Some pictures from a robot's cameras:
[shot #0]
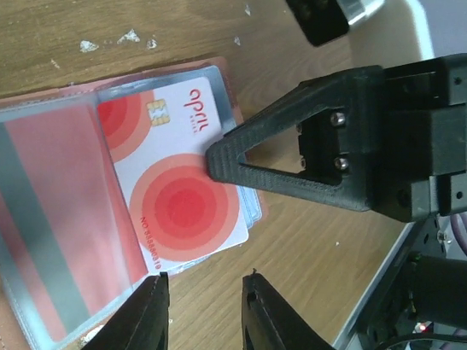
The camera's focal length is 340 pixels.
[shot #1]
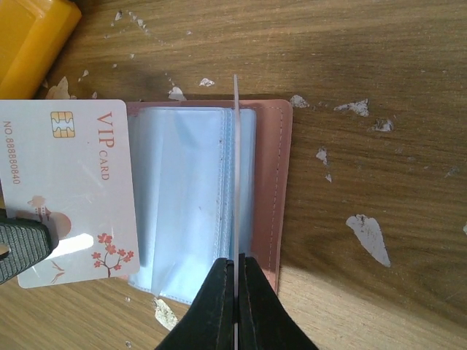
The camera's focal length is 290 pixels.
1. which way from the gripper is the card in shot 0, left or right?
left
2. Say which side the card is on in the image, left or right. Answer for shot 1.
left
